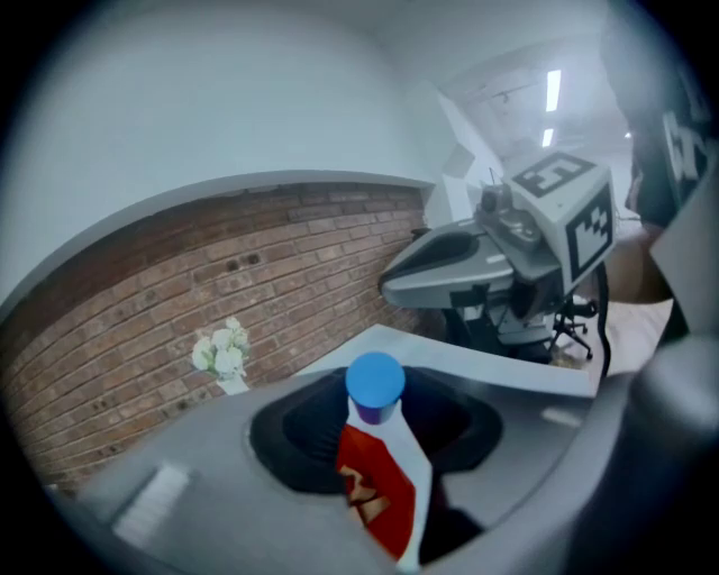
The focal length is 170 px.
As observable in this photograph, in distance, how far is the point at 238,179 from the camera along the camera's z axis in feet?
1.21

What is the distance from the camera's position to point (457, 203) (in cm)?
102.9

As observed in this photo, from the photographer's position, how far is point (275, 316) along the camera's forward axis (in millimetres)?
553

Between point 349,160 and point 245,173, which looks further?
point 349,160

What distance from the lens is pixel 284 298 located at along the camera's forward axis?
0.57 metres

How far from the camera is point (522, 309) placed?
10.9 centimetres

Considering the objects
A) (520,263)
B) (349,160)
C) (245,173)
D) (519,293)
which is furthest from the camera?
(349,160)

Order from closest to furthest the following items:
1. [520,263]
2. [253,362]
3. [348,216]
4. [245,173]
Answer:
[520,263] < [245,173] < [253,362] < [348,216]

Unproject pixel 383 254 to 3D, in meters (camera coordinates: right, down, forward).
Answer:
(0.091, -0.162, 0.866)

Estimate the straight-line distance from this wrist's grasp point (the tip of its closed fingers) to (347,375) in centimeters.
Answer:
2.6

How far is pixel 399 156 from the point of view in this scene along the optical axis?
73.4 cm

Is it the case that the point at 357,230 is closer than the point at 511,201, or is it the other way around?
the point at 511,201

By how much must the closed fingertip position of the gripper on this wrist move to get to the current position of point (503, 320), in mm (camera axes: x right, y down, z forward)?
(126, -19, 27)

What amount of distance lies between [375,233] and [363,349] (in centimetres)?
55.5

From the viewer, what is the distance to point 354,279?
0.76 metres

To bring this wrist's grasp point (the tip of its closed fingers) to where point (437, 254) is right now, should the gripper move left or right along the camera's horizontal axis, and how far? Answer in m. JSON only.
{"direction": "right", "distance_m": 0.059}

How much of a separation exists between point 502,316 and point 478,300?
0.180ft

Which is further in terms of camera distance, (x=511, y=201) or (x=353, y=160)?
(x=353, y=160)

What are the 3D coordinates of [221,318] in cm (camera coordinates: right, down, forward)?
(-46.2, 10.6, 44.2)

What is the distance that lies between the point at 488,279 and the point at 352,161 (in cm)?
67.9

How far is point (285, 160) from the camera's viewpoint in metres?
0.42

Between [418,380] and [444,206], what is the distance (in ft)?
3.86

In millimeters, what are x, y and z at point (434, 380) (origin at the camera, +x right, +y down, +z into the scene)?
(34, 47, 75)

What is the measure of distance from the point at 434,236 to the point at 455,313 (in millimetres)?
683

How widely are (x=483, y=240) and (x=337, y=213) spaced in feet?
2.21

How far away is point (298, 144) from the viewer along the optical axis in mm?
436

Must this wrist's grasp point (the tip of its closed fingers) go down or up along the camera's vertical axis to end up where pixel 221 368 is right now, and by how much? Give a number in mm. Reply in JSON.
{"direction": "down", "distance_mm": 112}
